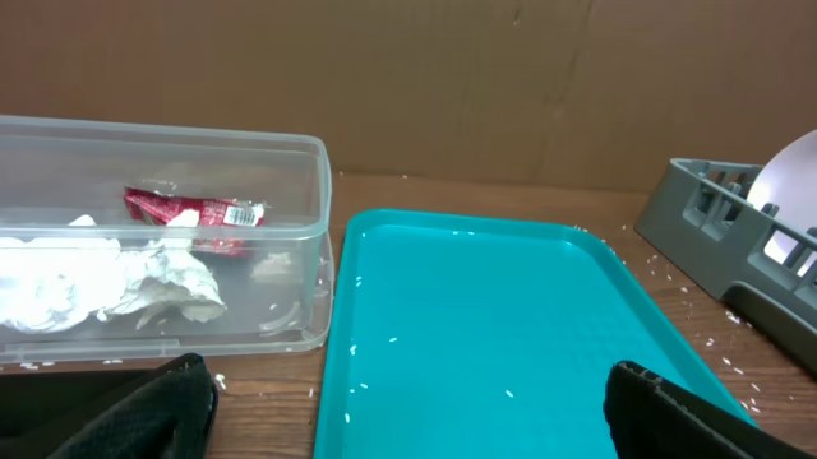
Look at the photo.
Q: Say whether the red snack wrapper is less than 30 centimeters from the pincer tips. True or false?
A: false
